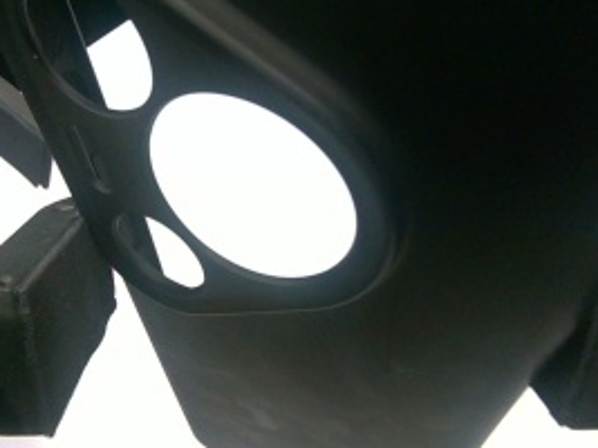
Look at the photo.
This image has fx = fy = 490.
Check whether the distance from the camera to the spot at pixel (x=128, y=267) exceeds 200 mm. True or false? false
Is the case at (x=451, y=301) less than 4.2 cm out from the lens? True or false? false
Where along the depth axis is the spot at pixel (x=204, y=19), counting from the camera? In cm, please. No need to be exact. The depth is 5 cm.
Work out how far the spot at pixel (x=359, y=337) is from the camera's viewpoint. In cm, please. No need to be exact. The spot at pixel (x=359, y=337) sits about 8 cm away.
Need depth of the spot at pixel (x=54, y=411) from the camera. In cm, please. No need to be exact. The camera is 7 cm from the spot at pixel (x=54, y=411).
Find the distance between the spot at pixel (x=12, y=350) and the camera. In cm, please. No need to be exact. The camera is 7 cm from the spot at pixel (x=12, y=350).
